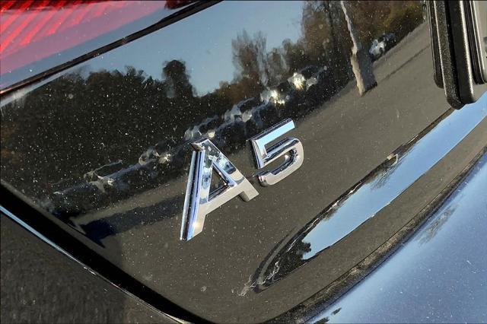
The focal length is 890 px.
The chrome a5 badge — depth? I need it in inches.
19.7 inches from the camera.
